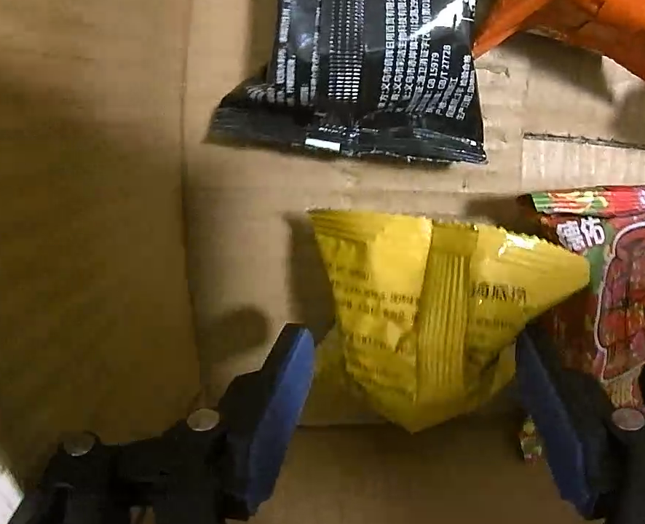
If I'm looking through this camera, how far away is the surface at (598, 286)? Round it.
~5 inches
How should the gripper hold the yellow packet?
Gently, without crushing it.
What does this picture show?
A gripper with two dark fingers is around one of several colourful snack-style packets lying in or on brown cardboard.
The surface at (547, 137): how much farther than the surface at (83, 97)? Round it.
~2 inches
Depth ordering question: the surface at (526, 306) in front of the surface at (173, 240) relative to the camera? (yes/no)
yes
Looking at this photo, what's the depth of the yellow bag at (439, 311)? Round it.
~4 inches
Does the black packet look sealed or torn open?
It looks sealed.
